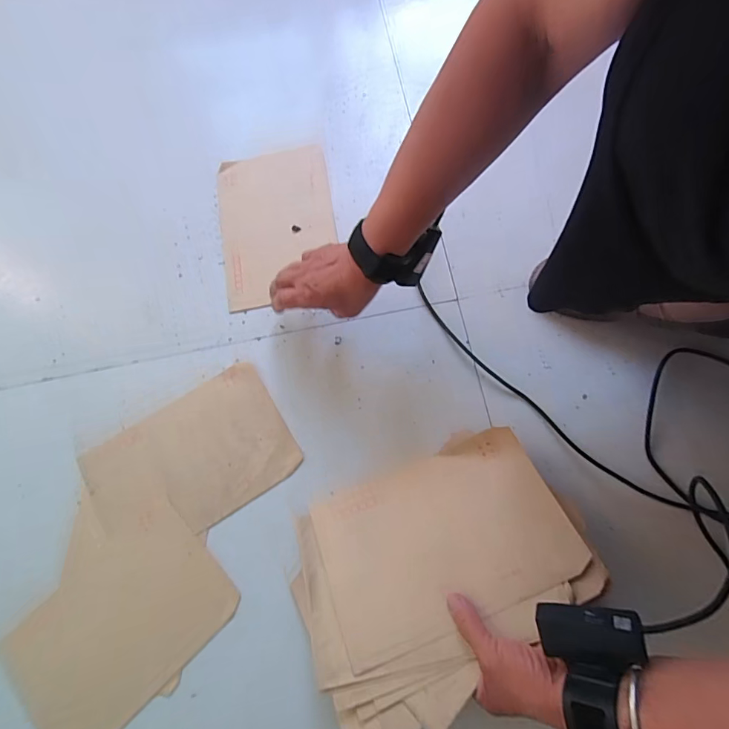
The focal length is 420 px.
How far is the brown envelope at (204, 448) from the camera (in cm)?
51.3
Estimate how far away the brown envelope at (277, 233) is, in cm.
58.8
